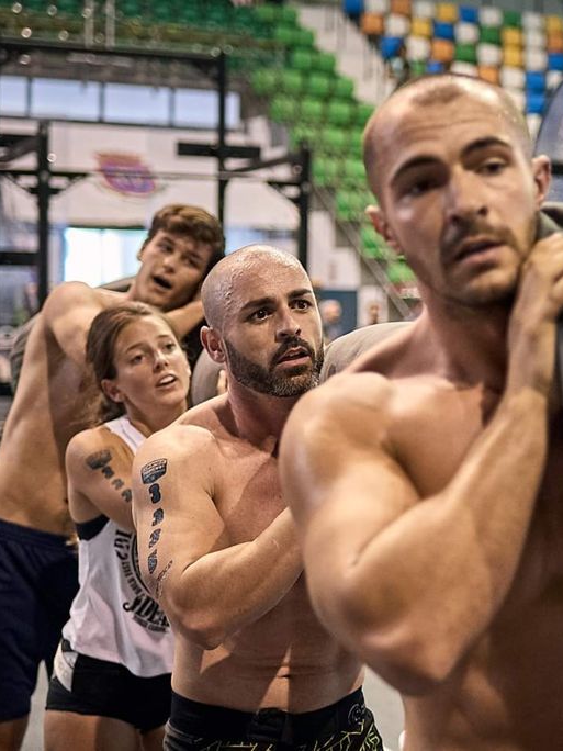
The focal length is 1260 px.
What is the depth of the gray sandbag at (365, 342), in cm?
198.8
